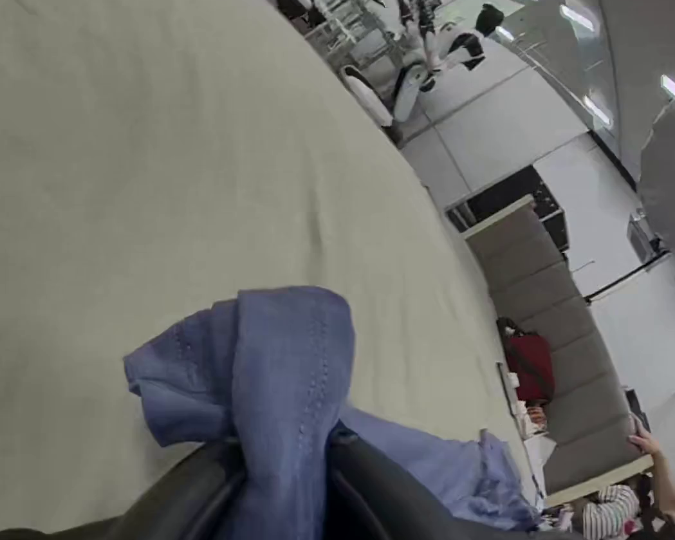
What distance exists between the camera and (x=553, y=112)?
8.988 feet

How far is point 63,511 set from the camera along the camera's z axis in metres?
0.084

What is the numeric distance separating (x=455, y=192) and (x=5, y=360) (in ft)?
10.915

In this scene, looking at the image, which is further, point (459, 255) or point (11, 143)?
point (459, 255)

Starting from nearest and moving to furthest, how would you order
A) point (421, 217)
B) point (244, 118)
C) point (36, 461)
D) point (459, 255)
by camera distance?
point (36, 461), point (244, 118), point (421, 217), point (459, 255)

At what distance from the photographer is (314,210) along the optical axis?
1.180 feet

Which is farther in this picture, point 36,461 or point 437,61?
point 437,61

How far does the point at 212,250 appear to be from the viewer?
8.28 inches

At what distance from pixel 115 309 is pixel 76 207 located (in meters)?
0.053

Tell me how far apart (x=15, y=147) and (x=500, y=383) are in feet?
3.433

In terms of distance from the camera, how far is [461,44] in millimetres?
2163

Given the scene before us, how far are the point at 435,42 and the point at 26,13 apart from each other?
99.14 inches

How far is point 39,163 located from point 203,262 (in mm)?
105

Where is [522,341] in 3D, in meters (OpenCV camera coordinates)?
(0.639, 0.247, 1.159)

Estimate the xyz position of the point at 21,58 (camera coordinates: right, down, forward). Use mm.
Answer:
(-175, -120, 129)

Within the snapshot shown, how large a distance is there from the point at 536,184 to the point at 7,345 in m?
5.171

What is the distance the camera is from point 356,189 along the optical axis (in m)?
0.517

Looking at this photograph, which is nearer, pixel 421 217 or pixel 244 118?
pixel 244 118

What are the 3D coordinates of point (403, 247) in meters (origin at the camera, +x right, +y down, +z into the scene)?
(0.107, -0.036, 0.591)

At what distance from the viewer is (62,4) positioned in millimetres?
168

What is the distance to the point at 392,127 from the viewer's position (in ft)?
8.678

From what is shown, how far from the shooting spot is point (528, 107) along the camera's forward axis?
2.909 m

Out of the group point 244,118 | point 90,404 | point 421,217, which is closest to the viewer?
point 90,404
